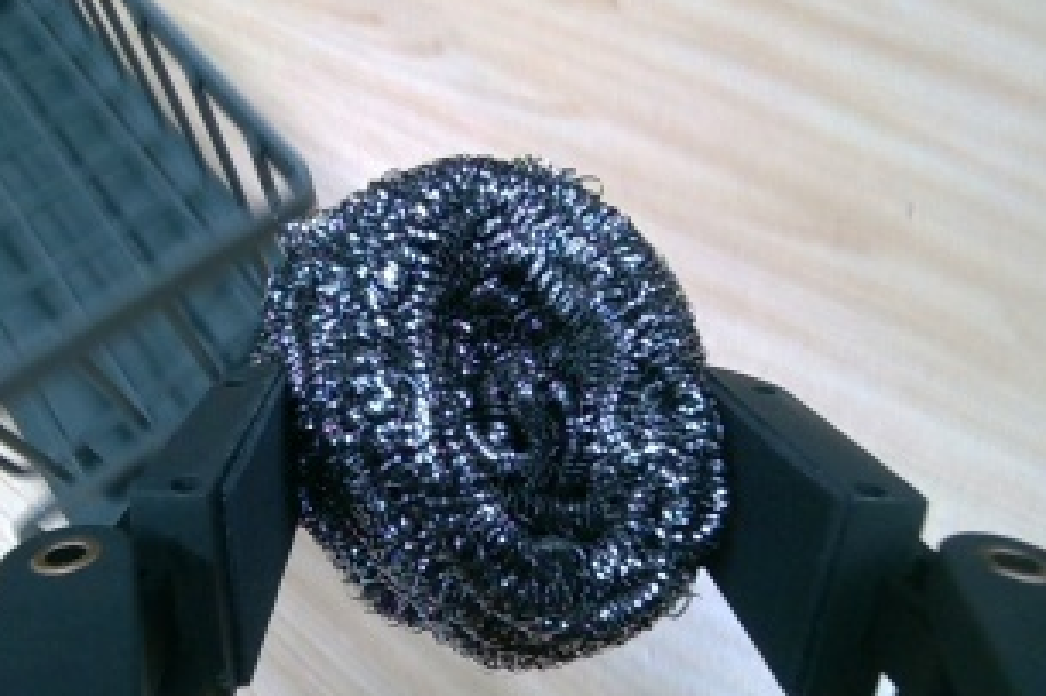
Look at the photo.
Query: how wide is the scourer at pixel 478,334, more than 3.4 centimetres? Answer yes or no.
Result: Yes.
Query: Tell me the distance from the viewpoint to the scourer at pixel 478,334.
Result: 9.3 centimetres.
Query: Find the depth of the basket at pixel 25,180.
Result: 27.4 centimetres.
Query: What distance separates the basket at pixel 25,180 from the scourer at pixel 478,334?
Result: 24.9 centimetres.
